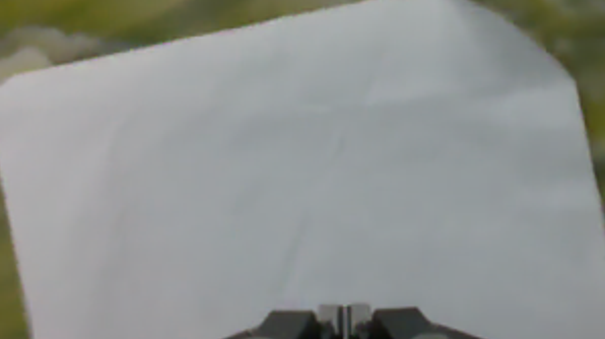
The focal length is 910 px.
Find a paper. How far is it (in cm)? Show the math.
Pixel: (327, 157)
Opposite edges: (21, 273), (589, 163)
Span in the image = √((589 − 21)² + (273 − 163)²) = 579 px
Physical span ≈ 21.1 cm
Depth = focal length × physical span ÷ span in the image = 910 × 21.1 ÷ 579 = 33.2 cm
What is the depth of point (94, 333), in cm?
33.3
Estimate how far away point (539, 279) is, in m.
0.338
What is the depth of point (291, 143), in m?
0.338
